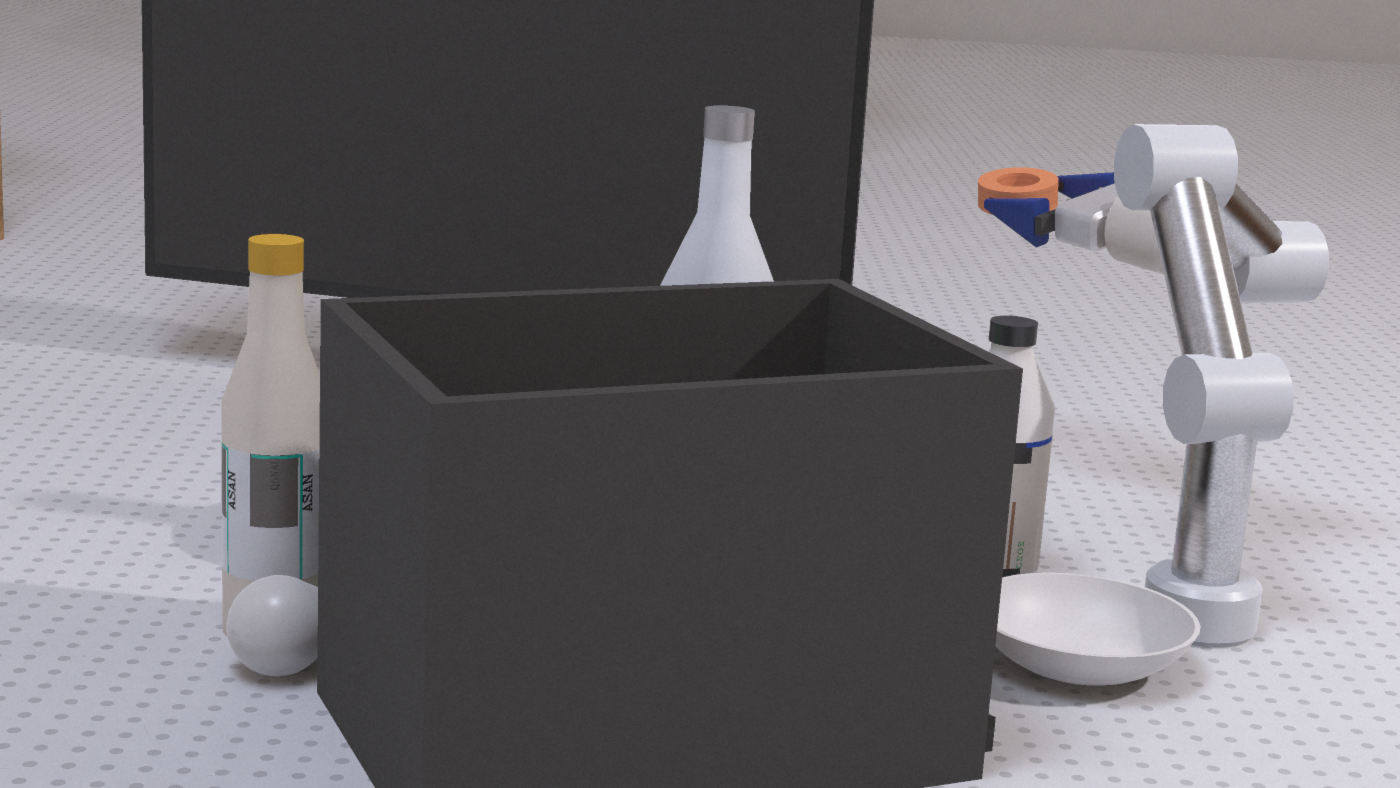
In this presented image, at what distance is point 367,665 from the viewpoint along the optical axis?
105.8 cm

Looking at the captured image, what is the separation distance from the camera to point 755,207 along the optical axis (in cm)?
163.4

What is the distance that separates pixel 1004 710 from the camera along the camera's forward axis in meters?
1.193

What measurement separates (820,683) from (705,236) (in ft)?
1.118

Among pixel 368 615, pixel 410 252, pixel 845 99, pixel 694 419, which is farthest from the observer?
pixel 410 252

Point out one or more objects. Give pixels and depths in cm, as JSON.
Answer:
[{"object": "bulb", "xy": [275, 625], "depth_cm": 115.2}]

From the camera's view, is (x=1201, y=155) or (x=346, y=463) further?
(x=1201, y=155)

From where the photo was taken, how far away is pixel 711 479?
3.262ft

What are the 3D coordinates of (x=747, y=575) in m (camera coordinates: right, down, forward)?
(0.023, 0.086, 1.016)

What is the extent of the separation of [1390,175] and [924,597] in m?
2.340

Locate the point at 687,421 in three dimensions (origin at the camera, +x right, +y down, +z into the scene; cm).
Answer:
(-0.6, 1.3, 98.1)

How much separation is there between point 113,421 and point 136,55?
87.18 inches

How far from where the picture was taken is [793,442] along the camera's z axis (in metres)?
1.007

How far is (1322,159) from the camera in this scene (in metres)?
3.291

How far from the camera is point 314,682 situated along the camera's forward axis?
46.32 inches

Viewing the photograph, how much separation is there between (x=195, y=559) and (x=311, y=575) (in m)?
0.161

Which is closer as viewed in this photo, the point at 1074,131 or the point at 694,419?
the point at 694,419

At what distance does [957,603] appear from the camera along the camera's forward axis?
1070 mm
